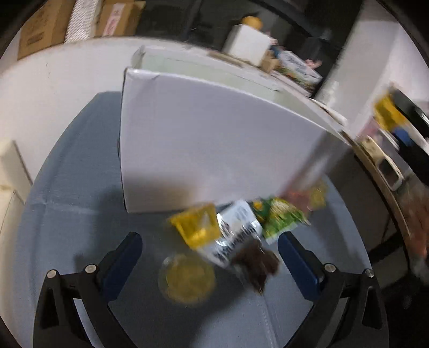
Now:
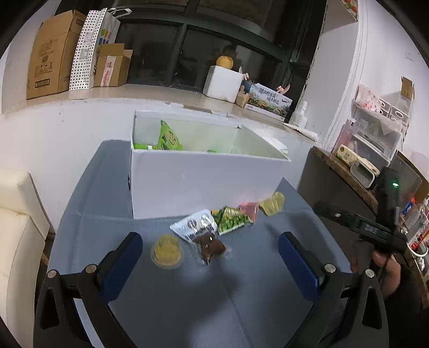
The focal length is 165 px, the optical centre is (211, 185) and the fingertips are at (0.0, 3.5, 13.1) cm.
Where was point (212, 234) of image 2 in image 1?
[257, 242]
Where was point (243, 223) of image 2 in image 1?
[297, 225]
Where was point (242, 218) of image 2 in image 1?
[297, 217]
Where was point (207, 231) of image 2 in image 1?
[250, 238]
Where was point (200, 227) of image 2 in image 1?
[237, 232]
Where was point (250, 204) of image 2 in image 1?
[301, 194]
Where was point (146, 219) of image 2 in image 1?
[148, 213]
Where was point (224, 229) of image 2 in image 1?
[272, 233]
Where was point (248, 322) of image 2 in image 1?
out of view
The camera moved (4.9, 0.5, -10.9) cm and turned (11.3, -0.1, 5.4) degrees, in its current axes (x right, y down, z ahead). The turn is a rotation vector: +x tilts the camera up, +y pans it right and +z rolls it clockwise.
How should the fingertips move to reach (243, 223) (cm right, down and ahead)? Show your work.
Match in image 1: (297, 225)
Lens distortion: too large to triangulate
Depth ~ 26.2 cm
Right of the camera ~ 5.1 cm
Down from the camera ~ 6.2 cm
From the fingertips = (right, down, depth) - fingertips = (5.1, 6.2, 26.2) - (0.0, 3.5, 13.1) = (5.1, 2.7, 13.1) cm
If I closed now, would that point be between the fingertips? no
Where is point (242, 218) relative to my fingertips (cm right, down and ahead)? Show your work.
Match in image 1: (297, 217)
Lens distortion: too large to triangulate
Depth ~ 26.5 cm
Right of the camera ~ 5.1 cm
Down from the camera ~ 5.4 cm
From the fingertips = (right, down, depth) - fingertips = (5.1, 5.4, 26.5) - (0.0, 3.5, 13.1) = (5.1, 1.9, 13.4) cm
If I closed now, would that point be between the fingertips? no
